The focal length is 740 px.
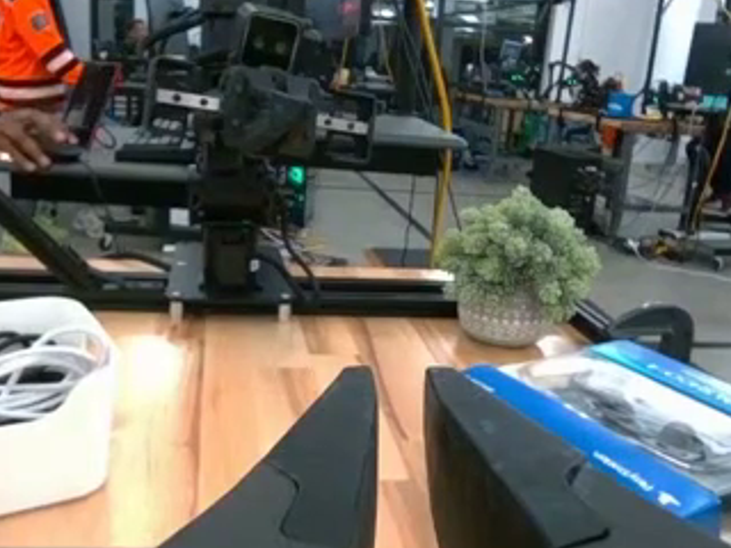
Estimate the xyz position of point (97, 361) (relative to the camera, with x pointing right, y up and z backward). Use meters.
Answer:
(-0.168, -0.055, -0.456)

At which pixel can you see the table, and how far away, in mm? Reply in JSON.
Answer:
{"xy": [275, 382], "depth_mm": 614}

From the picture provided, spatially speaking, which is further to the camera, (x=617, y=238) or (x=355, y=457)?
(x=617, y=238)

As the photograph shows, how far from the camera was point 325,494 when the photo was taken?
0.07 m

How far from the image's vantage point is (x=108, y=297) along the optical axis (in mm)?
734

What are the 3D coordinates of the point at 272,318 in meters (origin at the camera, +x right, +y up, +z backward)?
(-0.096, -0.046, -0.761)

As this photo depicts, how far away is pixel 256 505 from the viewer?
6.6 centimetres

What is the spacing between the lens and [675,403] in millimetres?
483

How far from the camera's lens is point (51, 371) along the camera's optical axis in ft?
1.48

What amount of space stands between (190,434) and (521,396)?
23.1 cm

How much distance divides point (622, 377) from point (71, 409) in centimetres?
35.9

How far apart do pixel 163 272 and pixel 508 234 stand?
1.282 feet

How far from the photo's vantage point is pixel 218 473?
479 mm

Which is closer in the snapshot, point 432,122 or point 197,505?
point 197,505

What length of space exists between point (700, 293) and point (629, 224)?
119.0 centimetres

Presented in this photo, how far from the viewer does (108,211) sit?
4.028 feet

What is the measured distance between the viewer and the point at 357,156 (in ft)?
1.98
